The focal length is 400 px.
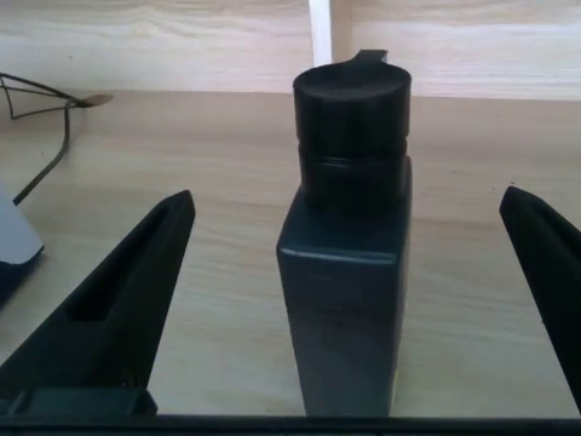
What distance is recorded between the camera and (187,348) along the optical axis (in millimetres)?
212

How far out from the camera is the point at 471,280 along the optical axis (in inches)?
8.44

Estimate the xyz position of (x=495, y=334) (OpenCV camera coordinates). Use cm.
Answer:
(10.2, 5.8, 18.8)

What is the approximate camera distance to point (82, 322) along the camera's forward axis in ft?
0.254

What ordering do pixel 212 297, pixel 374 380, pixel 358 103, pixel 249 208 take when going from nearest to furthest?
pixel 358 103 → pixel 374 380 → pixel 212 297 → pixel 249 208

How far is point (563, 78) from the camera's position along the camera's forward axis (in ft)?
1.126

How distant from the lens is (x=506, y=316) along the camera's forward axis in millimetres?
194

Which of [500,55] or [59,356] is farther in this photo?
[500,55]

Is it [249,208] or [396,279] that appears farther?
[249,208]

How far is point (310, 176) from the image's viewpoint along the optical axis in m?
0.112

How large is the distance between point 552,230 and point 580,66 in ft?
1.097

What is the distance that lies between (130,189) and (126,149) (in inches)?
3.25

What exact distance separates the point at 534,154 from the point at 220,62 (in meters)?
0.360

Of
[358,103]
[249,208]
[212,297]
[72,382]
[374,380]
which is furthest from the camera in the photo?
[249,208]

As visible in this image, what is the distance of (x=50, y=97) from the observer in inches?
21.88

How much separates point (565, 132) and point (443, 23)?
147 mm

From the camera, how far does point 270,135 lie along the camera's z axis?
1.271 feet

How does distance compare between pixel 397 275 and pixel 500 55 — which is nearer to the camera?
pixel 397 275

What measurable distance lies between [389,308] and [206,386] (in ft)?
0.398

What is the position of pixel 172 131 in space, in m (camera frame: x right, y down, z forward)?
(-0.124, -0.091, 0.428)

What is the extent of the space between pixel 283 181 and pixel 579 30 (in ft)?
0.934

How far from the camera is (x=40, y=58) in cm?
58.7

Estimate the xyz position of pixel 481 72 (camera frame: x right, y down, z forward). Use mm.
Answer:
(185, -141, 367)
